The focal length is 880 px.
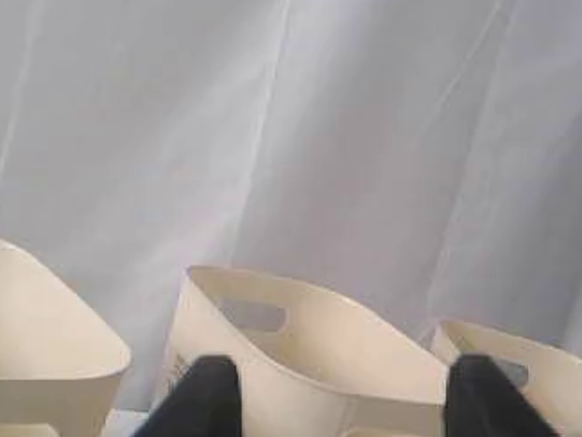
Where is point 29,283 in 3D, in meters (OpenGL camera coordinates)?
(-0.172, -0.043, -0.594)

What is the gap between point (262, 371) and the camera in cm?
55.5

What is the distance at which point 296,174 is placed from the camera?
2.679ft

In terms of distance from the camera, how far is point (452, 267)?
0.921 meters

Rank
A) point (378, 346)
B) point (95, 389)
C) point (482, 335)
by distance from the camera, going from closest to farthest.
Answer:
point (95, 389) → point (378, 346) → point (482, 335)

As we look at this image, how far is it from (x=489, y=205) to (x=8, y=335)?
0.512m

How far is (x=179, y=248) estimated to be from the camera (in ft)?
2.691

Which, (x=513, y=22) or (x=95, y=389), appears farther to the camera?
(x=513, y=22)

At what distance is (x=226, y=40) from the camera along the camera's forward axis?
0.784 meters

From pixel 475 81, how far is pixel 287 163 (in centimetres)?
21.5

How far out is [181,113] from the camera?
0.791 meters

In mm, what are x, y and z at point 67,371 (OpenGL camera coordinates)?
(-131, -89, -529)

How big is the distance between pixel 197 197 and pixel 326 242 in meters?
0.133

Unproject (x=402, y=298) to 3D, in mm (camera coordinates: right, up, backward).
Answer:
(115, -82, -909)

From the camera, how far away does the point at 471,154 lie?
2.918ft

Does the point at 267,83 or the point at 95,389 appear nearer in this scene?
the point at 95,389

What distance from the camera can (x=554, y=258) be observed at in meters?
0.964

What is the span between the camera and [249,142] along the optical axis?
2.656 feet

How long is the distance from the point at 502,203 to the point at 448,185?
0.227ft

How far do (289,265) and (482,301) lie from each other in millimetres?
236

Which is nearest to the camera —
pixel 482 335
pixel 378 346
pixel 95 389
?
pixel 95 389

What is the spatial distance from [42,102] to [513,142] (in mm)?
464

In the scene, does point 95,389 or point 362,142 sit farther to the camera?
point 362,142
